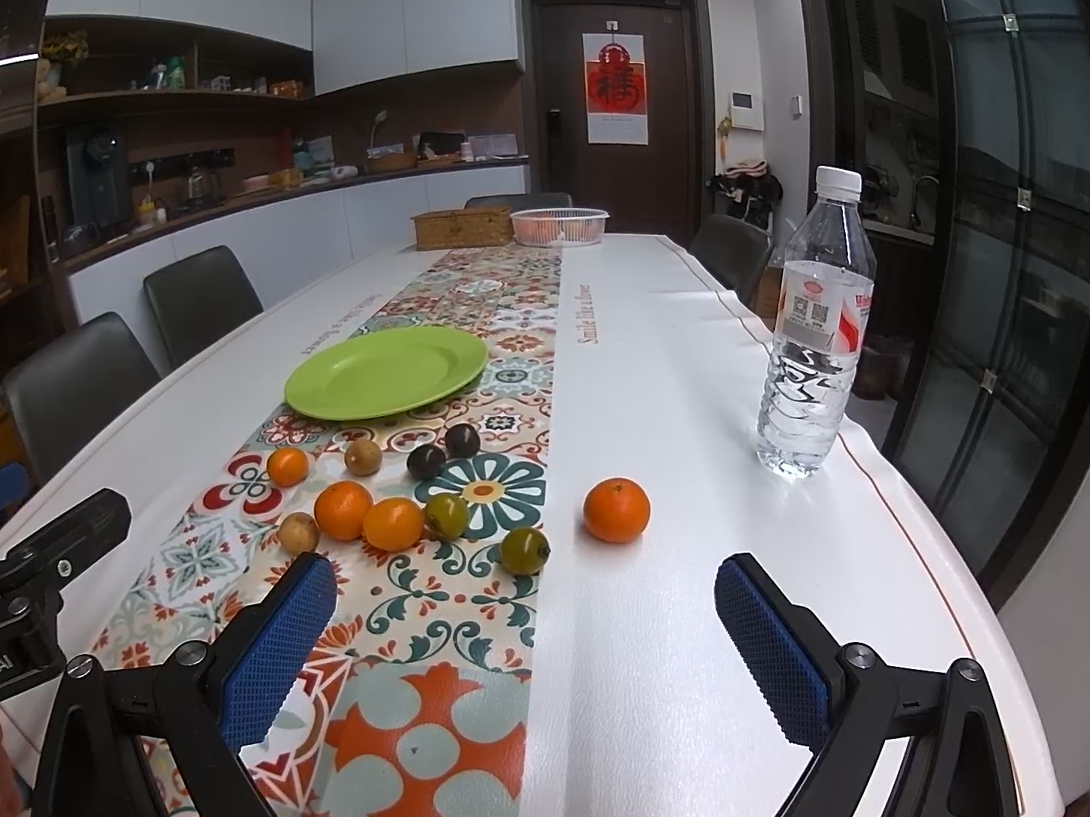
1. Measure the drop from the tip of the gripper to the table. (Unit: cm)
11.1 cm
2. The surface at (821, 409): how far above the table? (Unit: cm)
6.3 cm
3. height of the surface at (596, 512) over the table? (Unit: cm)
2.2 cm
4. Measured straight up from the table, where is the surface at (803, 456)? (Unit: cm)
2.2 cm
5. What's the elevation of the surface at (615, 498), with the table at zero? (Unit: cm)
3.0 cm
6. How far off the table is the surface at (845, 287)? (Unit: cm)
15.0 cm
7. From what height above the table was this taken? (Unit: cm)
20.8 cm
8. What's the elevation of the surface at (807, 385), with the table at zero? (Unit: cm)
7.9 cm
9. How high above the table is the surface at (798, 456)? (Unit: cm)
2.1 cm
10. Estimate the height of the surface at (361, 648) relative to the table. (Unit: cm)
0.0 cm
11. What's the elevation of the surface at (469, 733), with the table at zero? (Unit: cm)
0.0 cm
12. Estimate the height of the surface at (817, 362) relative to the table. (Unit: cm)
9.7 cm
